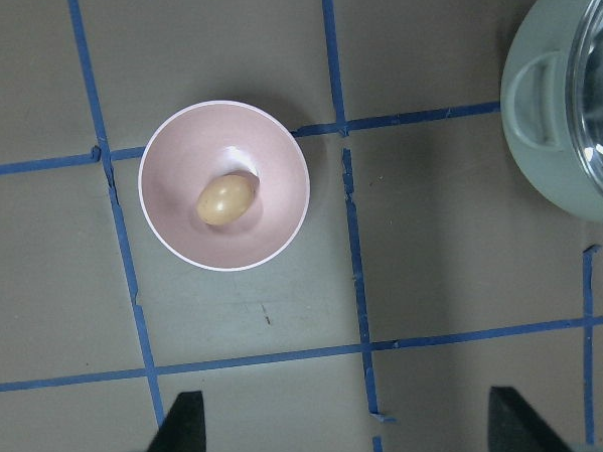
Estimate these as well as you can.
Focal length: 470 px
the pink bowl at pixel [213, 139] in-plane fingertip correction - 10.2cm left and 11.8cm up
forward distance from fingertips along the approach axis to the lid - 26.2cm
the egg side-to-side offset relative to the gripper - 8.7cm left
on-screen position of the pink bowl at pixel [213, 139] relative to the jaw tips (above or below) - above
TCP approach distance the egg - 28.3cm
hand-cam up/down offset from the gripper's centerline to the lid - 16.4cm up
